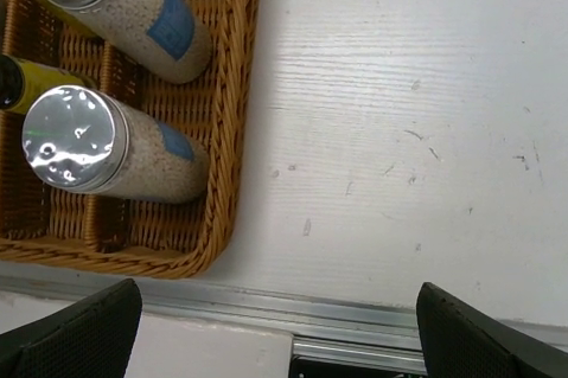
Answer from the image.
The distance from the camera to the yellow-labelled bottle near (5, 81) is 29.7 cm.
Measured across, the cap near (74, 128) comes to 5.7 cm.
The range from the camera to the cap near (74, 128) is 24.5 cm.
